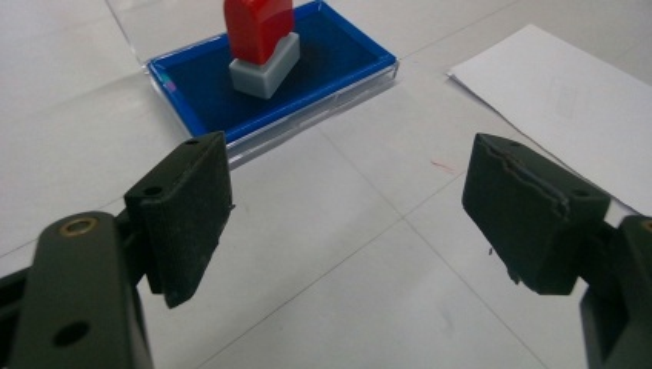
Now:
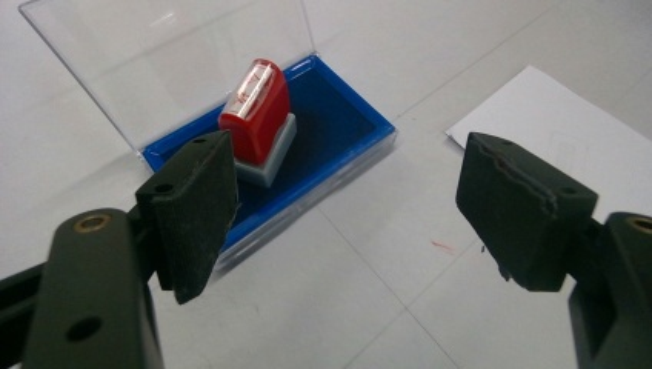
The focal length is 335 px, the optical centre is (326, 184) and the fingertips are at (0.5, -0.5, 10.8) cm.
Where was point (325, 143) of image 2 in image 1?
[327, 68]
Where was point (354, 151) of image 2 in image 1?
[355, 76]
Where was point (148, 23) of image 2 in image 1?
out of view
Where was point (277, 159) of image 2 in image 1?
[279, 71]
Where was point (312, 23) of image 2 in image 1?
out of view
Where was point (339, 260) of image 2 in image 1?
[335, 172]
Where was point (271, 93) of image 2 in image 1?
[277, 3]
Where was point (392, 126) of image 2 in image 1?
[394, 57]
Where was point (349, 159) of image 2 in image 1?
[350, 81]
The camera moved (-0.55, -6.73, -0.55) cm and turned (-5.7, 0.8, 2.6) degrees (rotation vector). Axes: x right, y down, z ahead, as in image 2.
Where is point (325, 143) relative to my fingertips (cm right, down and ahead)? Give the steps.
Match in image 1: (327, 68)
Lens distortion: small
With the camera's turn undone = (327, 68) rotated by (5.7, -0.8, -2.6) degrees = (316, 29)
Shift in y = 29 - 143 = -114 px
Pixels from centre = 29 - 184 = -155 px
Depth = (focal length * move down - pixels from centre * move ahead) / shift = (335 * (-6.73) - (-155) * (-0.55)) / (-114) = (-2254.55 - 85.25) / (-114) = -2339.8 / (-114) = 20.5 cm
Right of the camera = (x - centre x) * depth / focal length = (325 - 326) * 20.5 / 335 = -0.1 cm
Down from the camera = (y - centre y) * depth / focal length = (143 - 184) * 20.5 / 335 = -2.5 cm
From the fingertips = (right, down, depth) - fingertips = (-0.1, -2.5, 20.5) - (0.5, -0.5, 10.8) = (-0.6, -2.0, 9.7) cm
Between the fingers? no
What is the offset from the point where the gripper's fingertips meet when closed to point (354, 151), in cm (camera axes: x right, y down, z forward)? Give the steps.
Match in image 1: (355, 76)
Lens distortion: small
With the camera's turn undone = (355, 76) rotated by (5.7, -0.8, -2.6) degrees = (345, 37)
Shift in y = 37 - 151 = -114 px
Pixels from centre = 37 - 184 = -147 px
Depth = (focal length * move down - pixels from centre * move ahead) / shift = (335 * (-6.73) - (-147) * (-0.55)) / (-114) = (-2254.55 - 80.85) / (-114) = -2335.4 / (-114) = 20.5 cm
Right of the camera = (x - centre x) * depth / focal length = (354 - 326) * 20.5 / 335 = 1.7 cm
Down from the camera = (y - centre y) * depth / focal length = (151 - 184) * 20.5 / 335 = -2.0 cm
From the fingertips = (right, down, depth) - fingertips = (1.7, -2.0, 20.5) - (0.5, -0.5, 10.8) = (1.2, -1.5, 9.7) cm
Between the fingers? no
